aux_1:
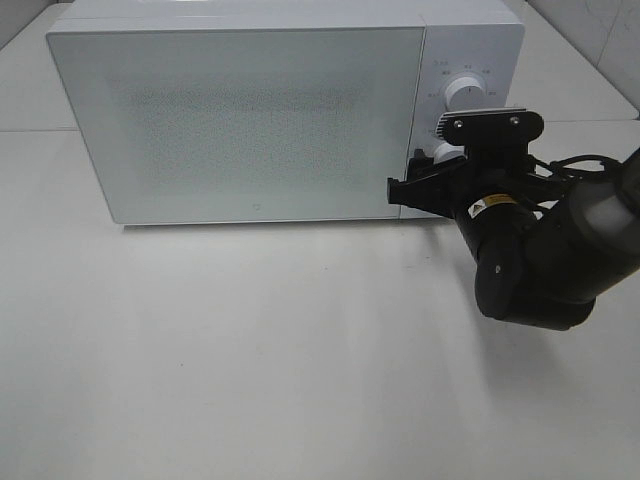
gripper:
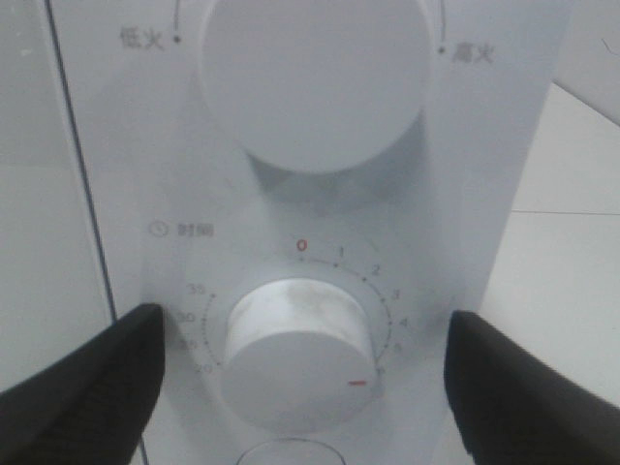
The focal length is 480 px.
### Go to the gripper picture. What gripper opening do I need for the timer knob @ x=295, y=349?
about 34 mm

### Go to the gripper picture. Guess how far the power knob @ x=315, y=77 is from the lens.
about 75 mm

